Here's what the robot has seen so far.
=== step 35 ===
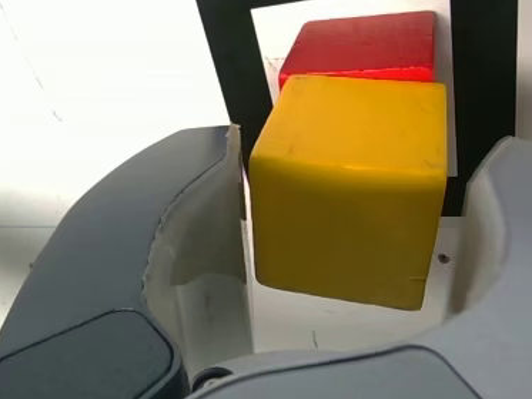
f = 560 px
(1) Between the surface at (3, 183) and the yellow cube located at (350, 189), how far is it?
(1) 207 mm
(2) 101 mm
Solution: (1) 207 mm
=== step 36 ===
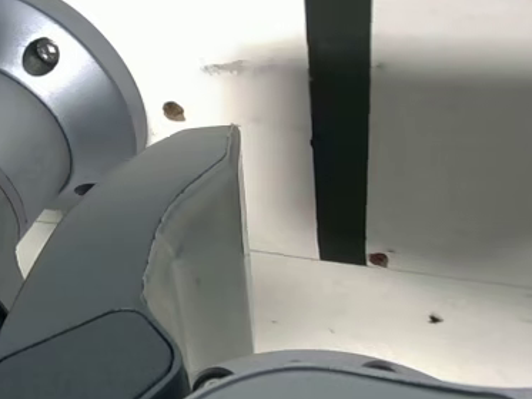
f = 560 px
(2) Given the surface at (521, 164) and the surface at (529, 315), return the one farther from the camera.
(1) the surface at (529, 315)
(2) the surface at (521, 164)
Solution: (1) the surface at (529, 315)
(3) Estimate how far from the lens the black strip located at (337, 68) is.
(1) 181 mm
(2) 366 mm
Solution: (1) 181 mm
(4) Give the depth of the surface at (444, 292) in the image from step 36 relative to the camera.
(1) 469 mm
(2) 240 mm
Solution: (2) 240 mm
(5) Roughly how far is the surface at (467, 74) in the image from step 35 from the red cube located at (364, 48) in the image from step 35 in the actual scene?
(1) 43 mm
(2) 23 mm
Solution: (1) 43 mm
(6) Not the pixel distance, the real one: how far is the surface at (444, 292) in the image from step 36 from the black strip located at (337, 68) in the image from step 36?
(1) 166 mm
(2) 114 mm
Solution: (2) 114 mm
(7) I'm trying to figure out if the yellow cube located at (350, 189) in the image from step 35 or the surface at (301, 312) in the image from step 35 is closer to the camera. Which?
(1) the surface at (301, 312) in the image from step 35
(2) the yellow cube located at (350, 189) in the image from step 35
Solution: (2) the yellow cube located at (350, 189) in the image from step 35
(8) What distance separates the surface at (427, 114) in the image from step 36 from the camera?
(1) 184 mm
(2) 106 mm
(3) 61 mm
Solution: (1) 184 mm
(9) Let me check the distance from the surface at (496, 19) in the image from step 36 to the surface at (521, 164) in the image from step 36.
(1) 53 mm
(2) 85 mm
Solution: (1) 53 mm
